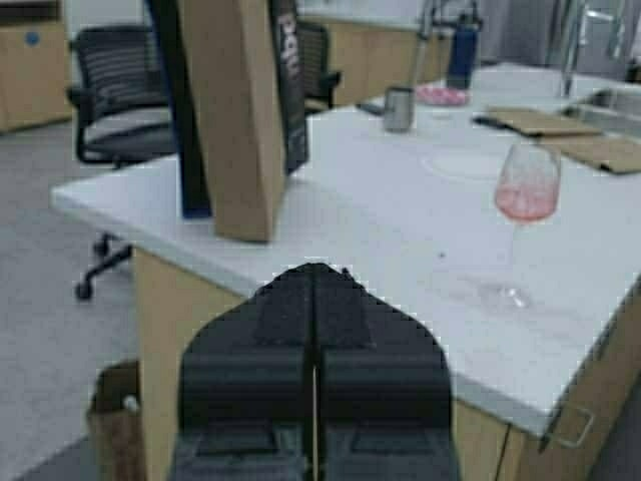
Q1. The steel cup located at (398, 108) — how wide is it in reality? (in centimeters) Answer in JSON.
A1. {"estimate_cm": 7}

Q2. What's the end-to-end length of the steel cup located at (398, 108)? (in centimeters) Answer in JSON.
A2. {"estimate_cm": 11}

Q3. depth from camera for the blue bottle located at (462, 55)
(in centimeters) Answer in JSON.
A3. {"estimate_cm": 217}

